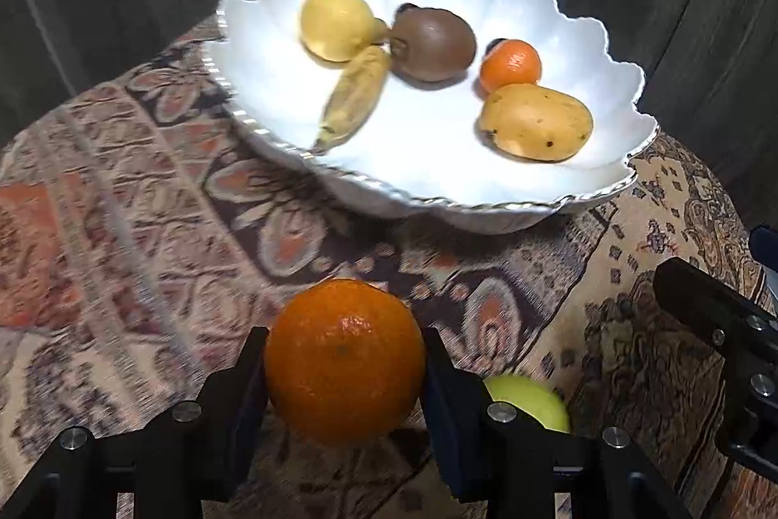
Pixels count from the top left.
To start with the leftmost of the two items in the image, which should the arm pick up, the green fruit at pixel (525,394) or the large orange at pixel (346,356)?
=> The large orange
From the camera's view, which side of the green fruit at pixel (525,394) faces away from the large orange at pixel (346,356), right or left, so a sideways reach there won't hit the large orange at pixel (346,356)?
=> Right
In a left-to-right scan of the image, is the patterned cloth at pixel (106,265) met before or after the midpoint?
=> Before
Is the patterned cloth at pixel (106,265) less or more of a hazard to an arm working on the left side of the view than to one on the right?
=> More
